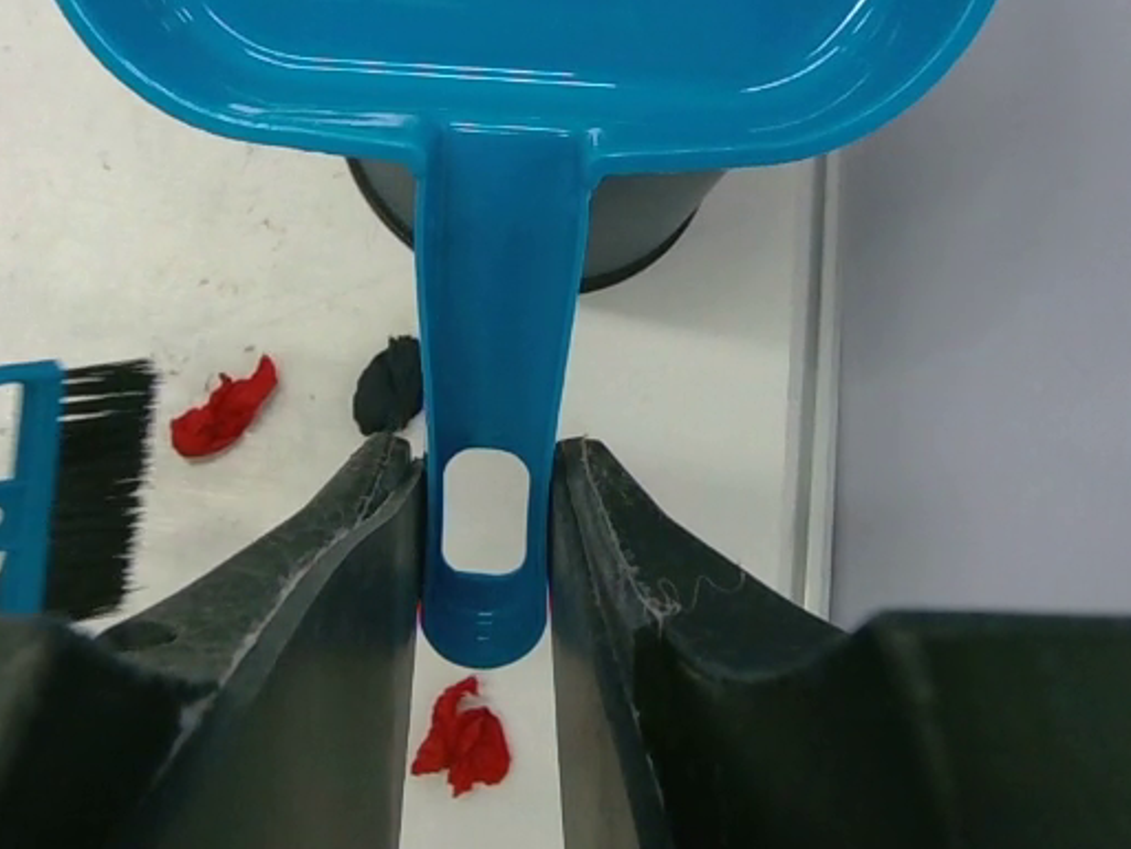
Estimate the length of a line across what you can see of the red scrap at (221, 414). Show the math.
Real size ≈ 6.5 cm
Edge pixels: (182, 452), (274, 364)
Size in the image = √((274 − 182)² + (452 − 364)²) = 127 px
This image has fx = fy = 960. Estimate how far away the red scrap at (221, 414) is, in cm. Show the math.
Distance = focal length × real size / size in the image = 960 × 6.5 / 127 = 49.1 cm
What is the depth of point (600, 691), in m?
0.09
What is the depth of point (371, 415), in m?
0.51
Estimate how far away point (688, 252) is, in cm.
59.0
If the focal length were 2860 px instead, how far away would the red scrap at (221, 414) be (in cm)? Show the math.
Distance = focal length × real size / size in the image = 2860 × 6.5 / 127 = 146.4 cm
